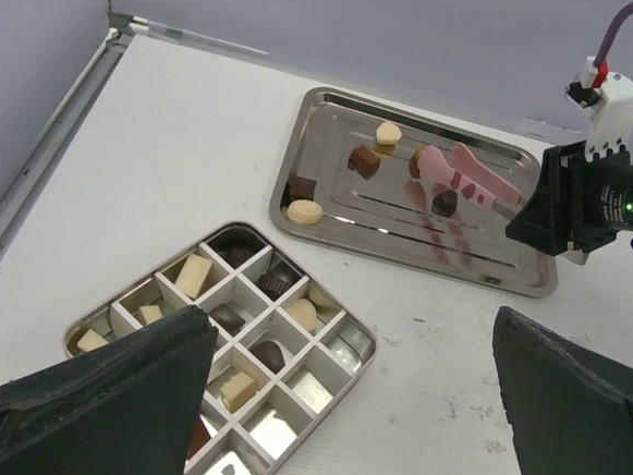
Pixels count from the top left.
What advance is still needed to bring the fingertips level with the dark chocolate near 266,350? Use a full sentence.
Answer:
The approach-axis offset between the TCP and the dark chocolate near 266,350 is 0.111 m.
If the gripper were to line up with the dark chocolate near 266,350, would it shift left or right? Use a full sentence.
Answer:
From the hand's current position, the dark chocolate near 266,350 is to the left.
